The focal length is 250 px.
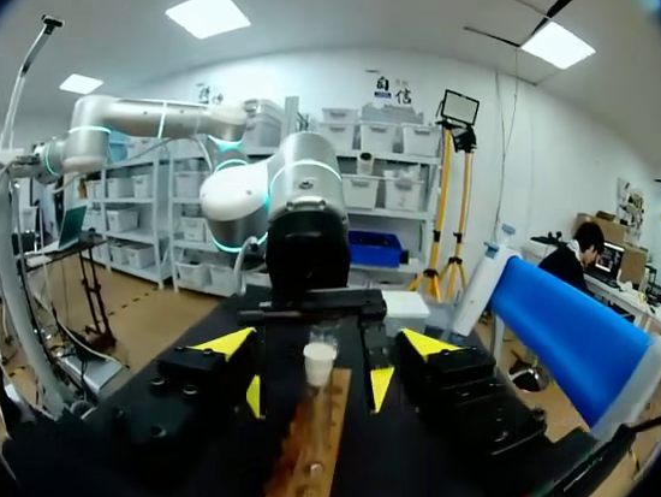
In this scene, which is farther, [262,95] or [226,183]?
[262,95]

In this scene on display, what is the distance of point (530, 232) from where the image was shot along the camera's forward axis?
2.125 m

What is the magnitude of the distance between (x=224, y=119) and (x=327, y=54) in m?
2.259

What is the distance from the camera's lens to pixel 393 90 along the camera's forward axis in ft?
6.748

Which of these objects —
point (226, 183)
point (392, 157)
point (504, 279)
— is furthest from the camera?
point (392, 157)

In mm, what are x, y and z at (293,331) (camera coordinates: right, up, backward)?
(-84, -191, -559)

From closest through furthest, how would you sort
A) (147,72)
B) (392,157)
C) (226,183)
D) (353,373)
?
(226,183), (353,373), (392,157), (147,72)

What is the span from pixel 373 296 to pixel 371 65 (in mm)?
2615

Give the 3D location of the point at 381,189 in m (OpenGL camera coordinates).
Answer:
(0.376, 0.432, -1.808)

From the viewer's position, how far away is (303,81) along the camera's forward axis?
214.9cm

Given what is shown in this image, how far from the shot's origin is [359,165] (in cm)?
162.1

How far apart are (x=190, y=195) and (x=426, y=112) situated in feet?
7.686

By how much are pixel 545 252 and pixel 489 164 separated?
1.022m

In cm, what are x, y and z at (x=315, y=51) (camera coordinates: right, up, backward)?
(-15.3, 205.1, -205.9)

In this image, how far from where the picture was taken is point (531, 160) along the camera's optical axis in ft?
6.464

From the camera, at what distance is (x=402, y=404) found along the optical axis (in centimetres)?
34.5

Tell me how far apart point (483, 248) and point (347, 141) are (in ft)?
5.538

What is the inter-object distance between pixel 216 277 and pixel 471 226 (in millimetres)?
2472

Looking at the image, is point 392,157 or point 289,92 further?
point 289,92

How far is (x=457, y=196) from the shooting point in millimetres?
2144

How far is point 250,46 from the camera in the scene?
1.980 meters

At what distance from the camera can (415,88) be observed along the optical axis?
2018 mm

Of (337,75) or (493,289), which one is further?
(337,75)
